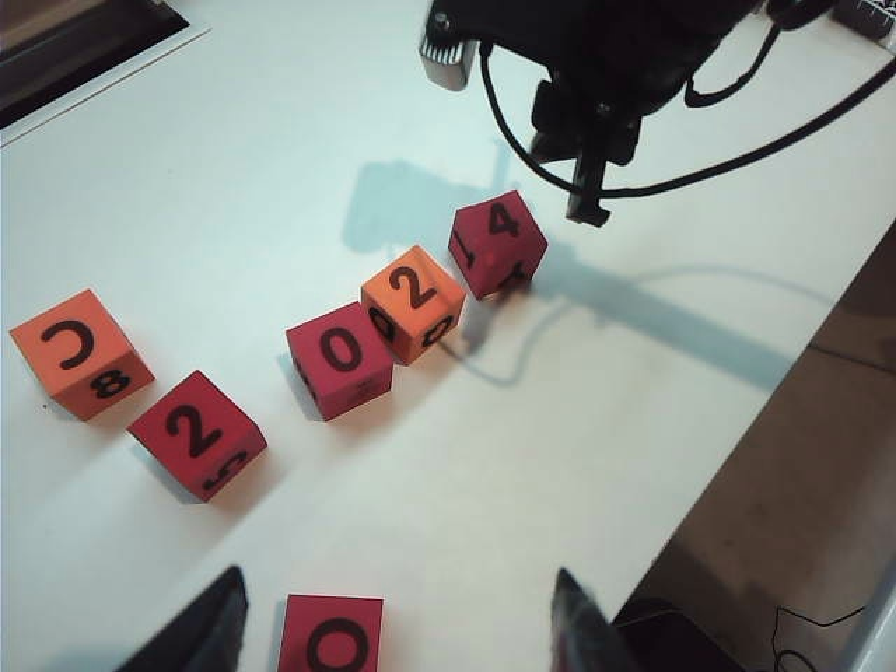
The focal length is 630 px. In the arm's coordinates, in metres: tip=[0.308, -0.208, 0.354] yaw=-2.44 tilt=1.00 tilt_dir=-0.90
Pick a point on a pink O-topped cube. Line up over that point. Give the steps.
Pink O-topped cube: pixel (333, 637)
Spot straight below the gripper: (404, 655)
Gap right in the picture ~ -0.037 m
Gap up in the picture ~ 0.006 m
Picture right, in the arm's axes = (cos(yaw), sin(yaw)) = (cos(-2.44), sin(-2.44)) = (-0.764, -0.645)
Picture up, in the arm's axes = (-sin(yaw), cos(yaw)) = (0.645, -0.764)
Move = gap right * picture right + gap up * picture up = -0.037 * (-0.764, -0.645) + 0.006 * (0.645, -0.764) = (0.032, 0.019) m
Goal = tip + move = (0.308, -0.208) + (0.032, 0.019) = (0.340, -0.189) m
Length of the move = sqrt(0.032**2 + 0.019**2) = 0.037 m
Already lined up (within 0.02 m)? 0.037 >= 0.02, so no
